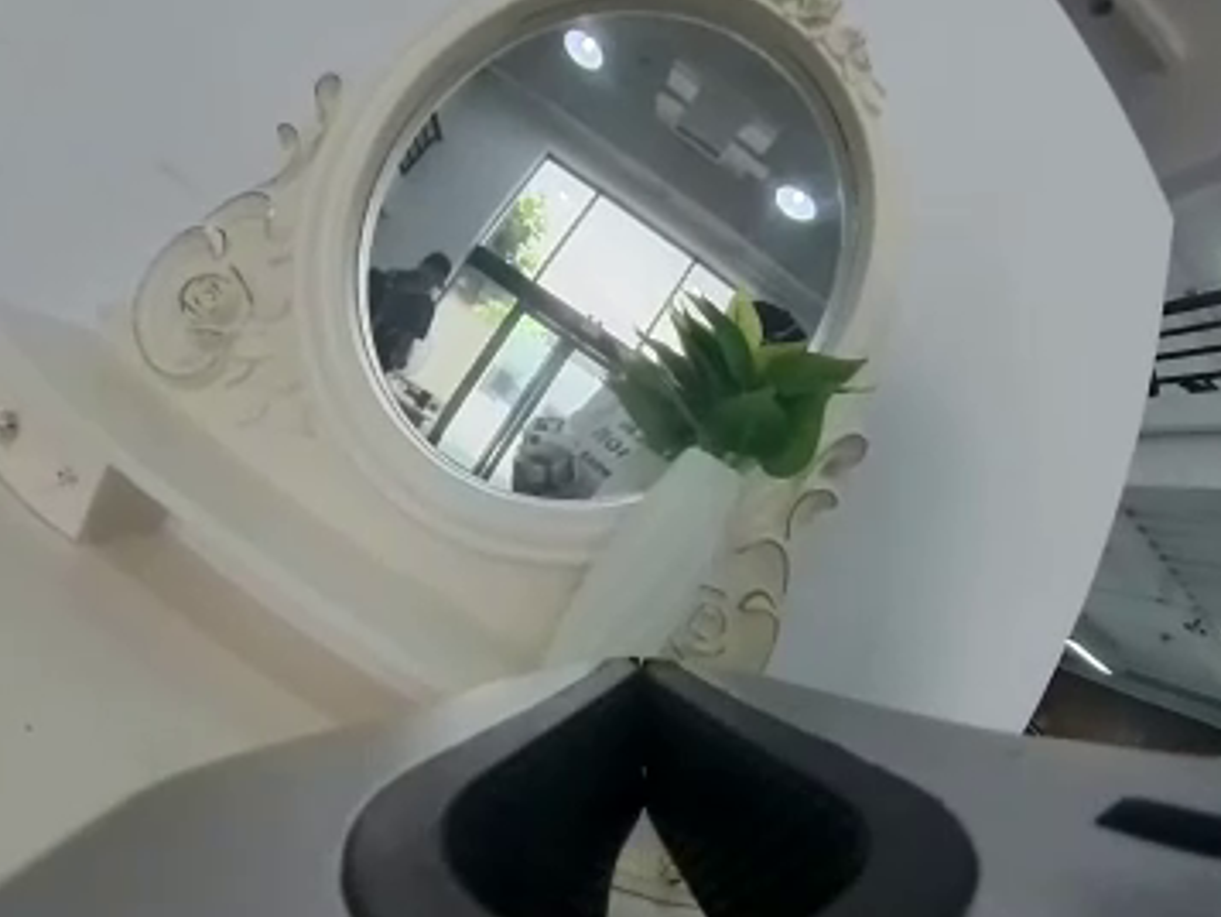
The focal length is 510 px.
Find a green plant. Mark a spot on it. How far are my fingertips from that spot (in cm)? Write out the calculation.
Where the fingertips would meet: pixel (679, 648), depth ≈ 11.0 cm
Green plant: pixel (726, 391), depth ≈ 34.0 cm
Ahead = object depth - fingertip depth = 34.0 - 11.0 = 23.0 cm
Right of the fingertips ≈ 4.7 cm
Down from the fingertips ≈ -6.7 cm
Total distance = √(ahead² + right² + down²) = √(23.0² + 4.7² + (-6.7)²) = 24.4 cm
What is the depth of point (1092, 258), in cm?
62.5
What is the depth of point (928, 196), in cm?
53.6
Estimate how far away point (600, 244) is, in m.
0.470
